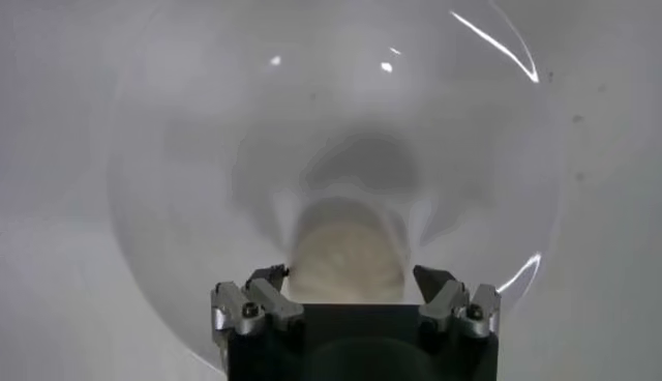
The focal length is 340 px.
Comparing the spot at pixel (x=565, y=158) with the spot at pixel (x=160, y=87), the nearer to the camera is the spot at pixel (x=160, y=87).
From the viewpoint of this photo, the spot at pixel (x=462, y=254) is 25.6 cm away.
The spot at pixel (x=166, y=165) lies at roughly 23.6 cm from the camera.
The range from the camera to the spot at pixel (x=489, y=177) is 25.9 cm.
